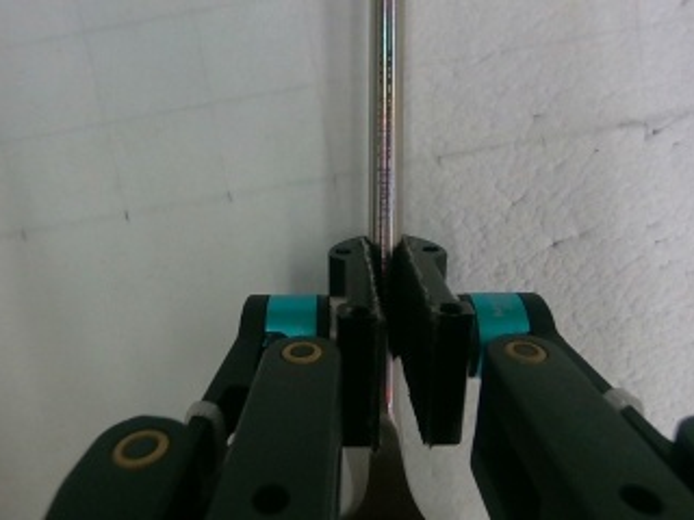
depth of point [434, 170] Roughly 4.2 in.
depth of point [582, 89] Roughly 4.2 in.
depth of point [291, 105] Roughly 4.1 in.
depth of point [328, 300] Roughly 3.3 in.
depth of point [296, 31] Roughly 4.0 in.
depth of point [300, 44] Roughly 4.0 in.
